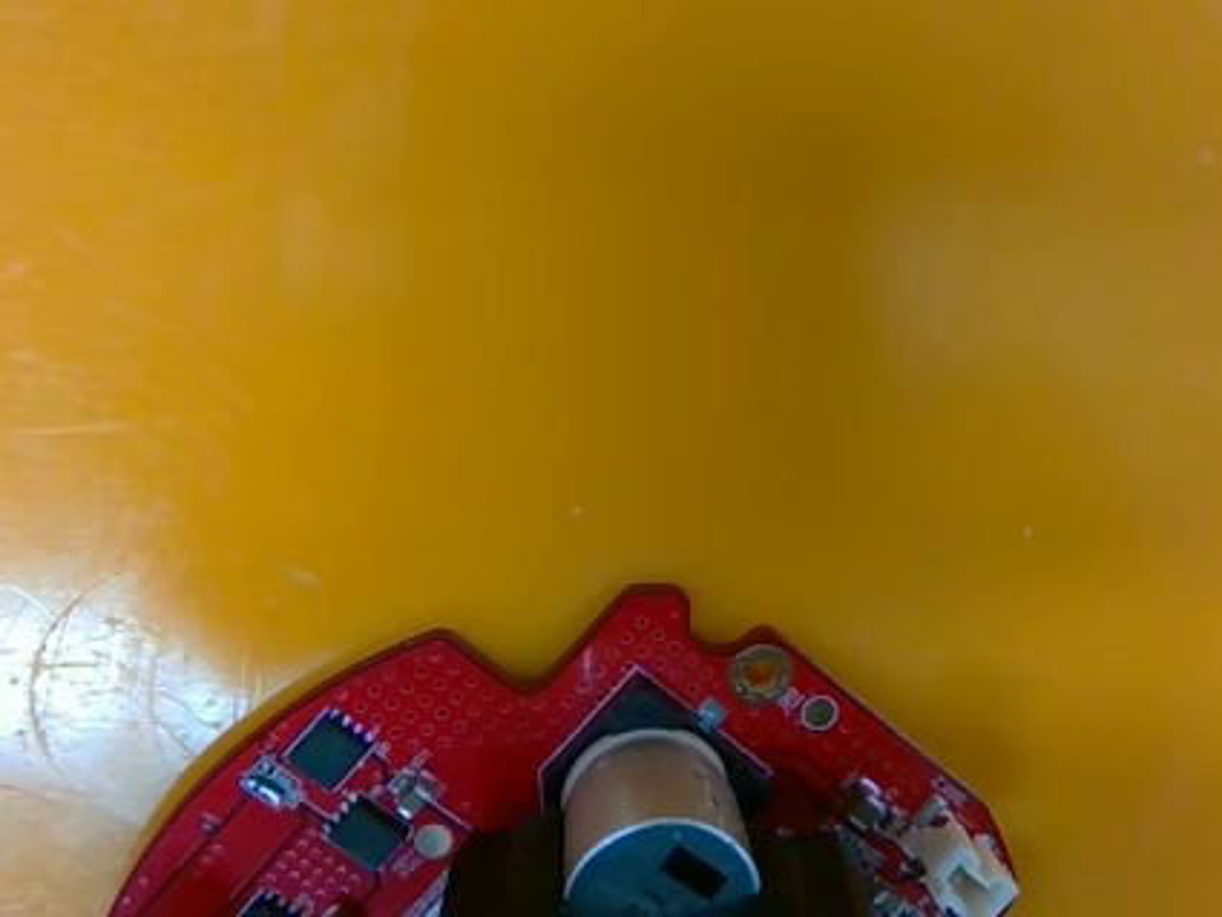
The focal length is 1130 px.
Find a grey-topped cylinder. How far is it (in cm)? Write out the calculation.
Position in the image: (654, 898)
Endpoints: (563, 865), (750, 859)
Size in the image = √((750 - 563)² + (865 - 859)²) = 187 px
Actual size ≈ 1.5 cm
Distance from the camera = focal length · actual size / size in the image = 1130 · 1.5 / 187 = 9.1 cm
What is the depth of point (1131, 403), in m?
0.102
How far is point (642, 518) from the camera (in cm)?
9.9
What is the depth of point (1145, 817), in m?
0.122
